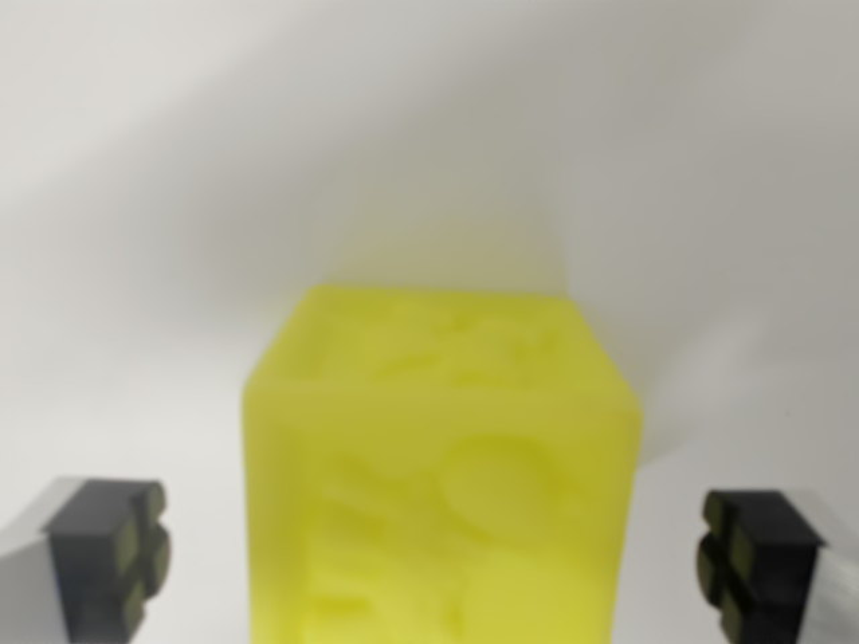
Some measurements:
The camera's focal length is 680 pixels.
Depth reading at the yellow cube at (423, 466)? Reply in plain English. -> Roughly 9.6 cm.
